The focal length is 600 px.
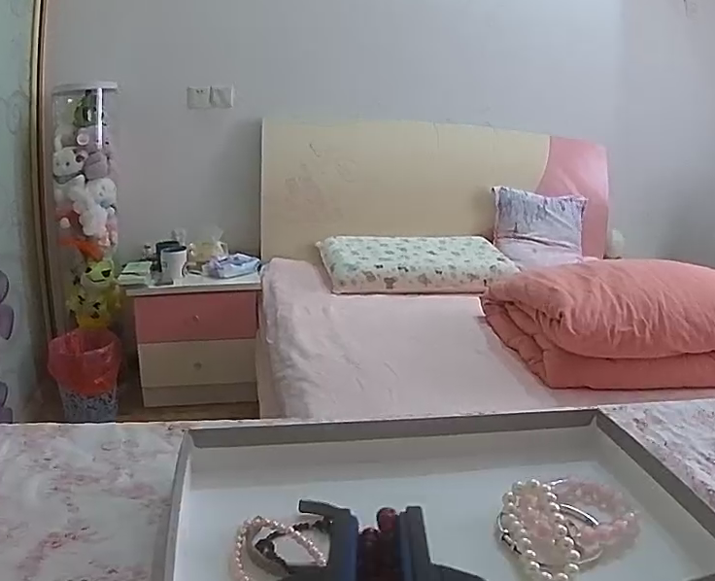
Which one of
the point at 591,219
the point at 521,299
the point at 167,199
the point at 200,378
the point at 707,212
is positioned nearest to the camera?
the point at 521,299

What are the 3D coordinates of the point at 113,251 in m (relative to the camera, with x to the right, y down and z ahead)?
(-0.936, -0.173, 2.166)

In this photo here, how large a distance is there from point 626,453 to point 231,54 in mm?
2170

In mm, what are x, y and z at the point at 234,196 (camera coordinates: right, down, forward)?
(-484, -379, 2322)

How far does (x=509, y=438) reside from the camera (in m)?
0.445

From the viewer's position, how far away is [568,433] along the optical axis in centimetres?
45.4

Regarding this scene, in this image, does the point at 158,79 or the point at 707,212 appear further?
the point at 707,212

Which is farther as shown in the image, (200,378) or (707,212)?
(707,212)

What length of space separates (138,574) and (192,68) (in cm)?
219.5

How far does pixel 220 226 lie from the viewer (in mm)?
2339

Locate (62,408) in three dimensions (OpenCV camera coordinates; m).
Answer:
(-1.105, 0.406, 2.005)

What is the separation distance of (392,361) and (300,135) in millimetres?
1159

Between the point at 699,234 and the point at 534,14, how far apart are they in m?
1.444

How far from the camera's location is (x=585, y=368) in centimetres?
131.1

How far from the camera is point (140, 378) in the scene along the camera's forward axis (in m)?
2.066

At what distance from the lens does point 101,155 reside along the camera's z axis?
1984 millimetres

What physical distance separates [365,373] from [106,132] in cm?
138.8

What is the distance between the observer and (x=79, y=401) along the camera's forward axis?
1.889 meters

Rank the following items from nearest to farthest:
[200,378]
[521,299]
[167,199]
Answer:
[521,299] → [200,378] → [167,199]

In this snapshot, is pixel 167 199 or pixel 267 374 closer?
pixel 267 374

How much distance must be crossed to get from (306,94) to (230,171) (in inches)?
16.63

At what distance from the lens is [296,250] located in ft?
7.647

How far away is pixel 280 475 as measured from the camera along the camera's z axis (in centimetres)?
40.2
